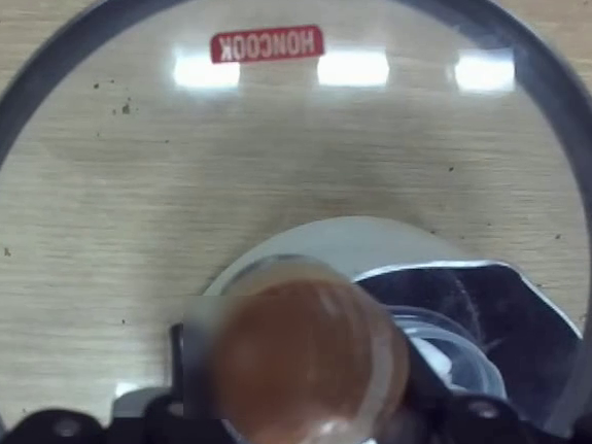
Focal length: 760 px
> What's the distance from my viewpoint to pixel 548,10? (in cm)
It's about 36.6 centimeters away.
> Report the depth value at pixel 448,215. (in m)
I'd estimate 0.374 meters.
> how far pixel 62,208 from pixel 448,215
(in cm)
Best guess: 18.0 centimeters.
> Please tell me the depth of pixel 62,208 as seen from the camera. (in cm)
31.7 centimeters, roughly.
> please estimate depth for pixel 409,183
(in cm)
That's 36.5 centimeters.
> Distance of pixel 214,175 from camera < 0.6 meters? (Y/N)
Y
